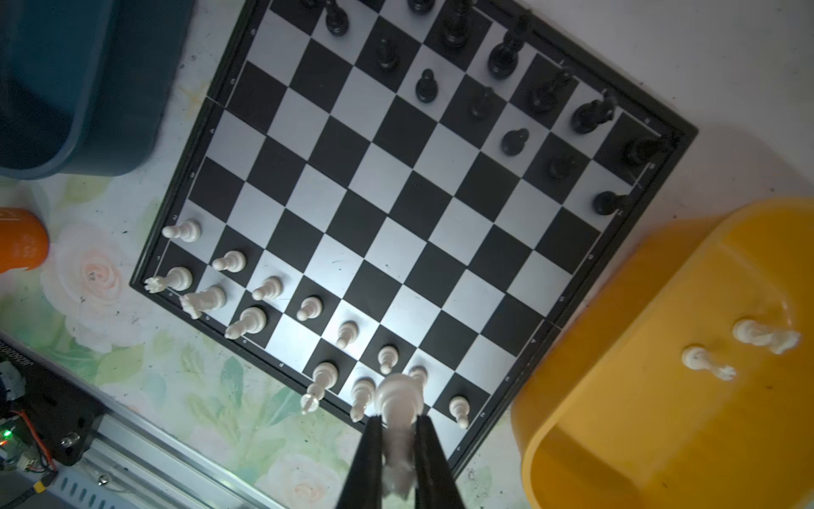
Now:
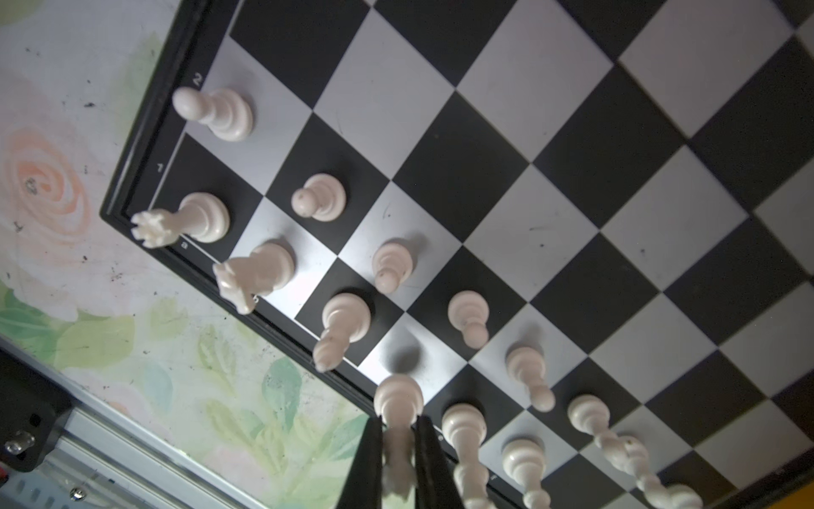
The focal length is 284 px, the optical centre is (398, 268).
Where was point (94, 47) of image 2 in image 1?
[129, 206]
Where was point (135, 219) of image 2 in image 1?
[146, 281]
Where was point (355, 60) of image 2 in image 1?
[242, 201]
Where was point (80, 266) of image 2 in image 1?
[115, 317]
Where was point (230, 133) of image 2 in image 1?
[189, 239]
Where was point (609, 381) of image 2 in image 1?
[395, 336]
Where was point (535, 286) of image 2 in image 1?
[343, 290]
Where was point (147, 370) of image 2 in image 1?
[151, 379]
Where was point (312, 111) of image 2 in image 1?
[226, 224]
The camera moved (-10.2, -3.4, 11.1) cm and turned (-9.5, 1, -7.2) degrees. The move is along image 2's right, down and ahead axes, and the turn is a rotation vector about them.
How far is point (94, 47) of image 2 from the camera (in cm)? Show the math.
Match in image 1: (129, 206)
Lens distortion: small, but non-square pixels can throw off triangulation
Depth by eye ≈ 11.9 cm
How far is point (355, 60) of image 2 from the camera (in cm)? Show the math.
Match in image 1: (242, 201)
Lens distortion: small, but non-square pixels can throw off triangulation
Depth by eye ≈ 9.6 cm
